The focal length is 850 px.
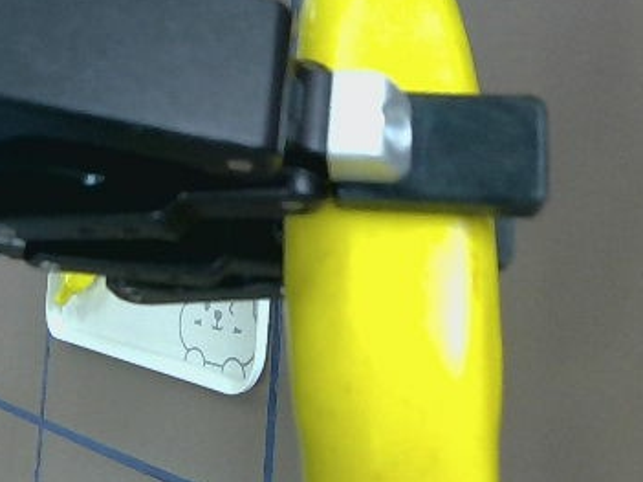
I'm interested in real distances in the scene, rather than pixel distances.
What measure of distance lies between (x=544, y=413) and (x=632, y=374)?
2.12 inches

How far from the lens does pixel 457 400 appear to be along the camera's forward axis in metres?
0.145

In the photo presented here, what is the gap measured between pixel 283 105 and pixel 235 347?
52.3cm

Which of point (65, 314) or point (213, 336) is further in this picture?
point (65, 314)

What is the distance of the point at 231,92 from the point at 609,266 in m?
0.321

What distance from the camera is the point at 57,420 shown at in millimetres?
876

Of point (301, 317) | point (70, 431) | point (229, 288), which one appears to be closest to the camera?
point (301, 317)

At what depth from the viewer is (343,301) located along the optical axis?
0.147 m

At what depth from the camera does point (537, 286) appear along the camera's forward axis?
0.440 meters

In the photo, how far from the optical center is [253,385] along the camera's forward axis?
623mm

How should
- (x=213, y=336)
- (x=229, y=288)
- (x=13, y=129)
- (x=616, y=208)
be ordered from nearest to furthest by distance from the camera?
(x=13, y=129), (x=229, y=288), (x=616, y=208), (x=213, y=336)

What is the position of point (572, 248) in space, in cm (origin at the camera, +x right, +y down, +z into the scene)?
(12.6, 0.3, 42.6)

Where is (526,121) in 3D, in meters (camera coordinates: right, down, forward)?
(0.036, -0.021, 0.147)

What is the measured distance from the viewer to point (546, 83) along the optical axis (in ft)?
1.452

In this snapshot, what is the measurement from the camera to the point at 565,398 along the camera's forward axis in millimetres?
425

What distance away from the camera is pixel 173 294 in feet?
0.677

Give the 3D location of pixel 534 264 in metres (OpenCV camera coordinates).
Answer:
(0.111, 0.012, 0.443)

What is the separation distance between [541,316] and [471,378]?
305 millimetres

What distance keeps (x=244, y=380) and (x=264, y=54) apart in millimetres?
513

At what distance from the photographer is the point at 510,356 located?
0.452m

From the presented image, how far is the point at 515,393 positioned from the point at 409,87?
326mm

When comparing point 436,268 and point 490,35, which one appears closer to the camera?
point 436,268
